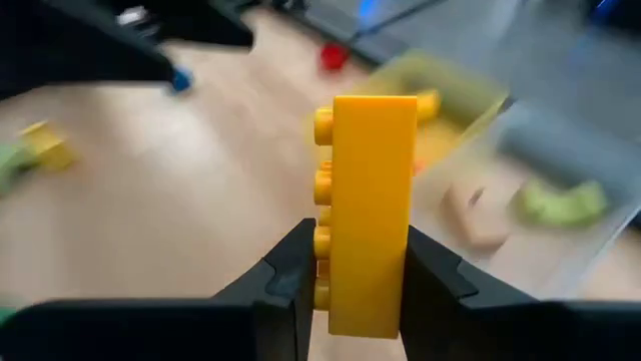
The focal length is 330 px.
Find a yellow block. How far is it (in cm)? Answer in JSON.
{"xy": [375, 119], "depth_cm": 7.3}
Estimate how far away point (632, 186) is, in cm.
27.3
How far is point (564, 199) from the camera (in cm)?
29.6
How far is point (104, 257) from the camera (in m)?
0.309
